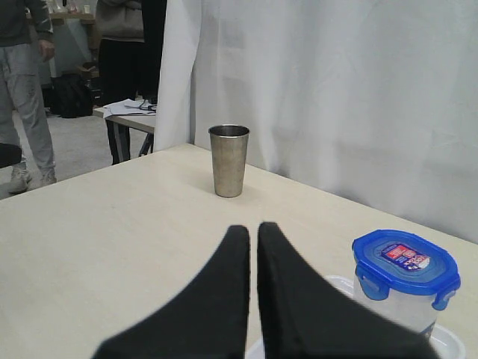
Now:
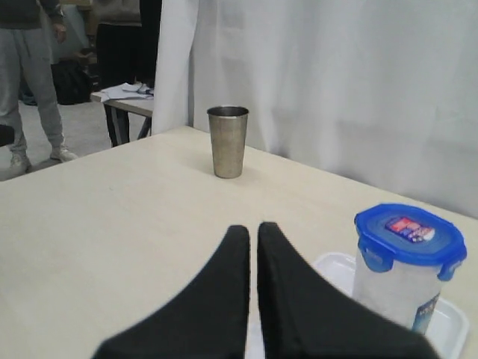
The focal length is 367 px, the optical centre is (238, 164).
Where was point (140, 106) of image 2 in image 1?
[141, 122]
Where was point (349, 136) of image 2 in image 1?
[348, 157]
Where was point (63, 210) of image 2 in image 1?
[64, 228]
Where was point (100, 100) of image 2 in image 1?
[102, 116]
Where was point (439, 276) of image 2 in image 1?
[433, 305]
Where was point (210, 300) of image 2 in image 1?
on the gripper
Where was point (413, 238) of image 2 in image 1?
[408, 266]
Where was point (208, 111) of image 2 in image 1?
[210, 130]
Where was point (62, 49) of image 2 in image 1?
[65, 63]
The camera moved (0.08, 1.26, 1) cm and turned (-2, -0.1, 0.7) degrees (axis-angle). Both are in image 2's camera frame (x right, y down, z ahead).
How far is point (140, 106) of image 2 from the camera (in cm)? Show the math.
In image 1: (141, 122)
Lens distortion: small
Without the rotation = (141, 122) rotated by (2, 0.1, -0.7) degrees = (141, 110)
Shift in y = 110 - 106 = 4 px, too small to triangulate
Depth: about 128.7 cm
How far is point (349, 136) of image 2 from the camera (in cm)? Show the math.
In image 1: (348, 157)
Lens distortion: small
Without the rotation = (348, 157) rotated by (2, 0.1, -0.7) degrees = (349, 143)
Shift in y = 143 - 136 = 7 px, too small to triangulate
Depth: about 79.0 cm
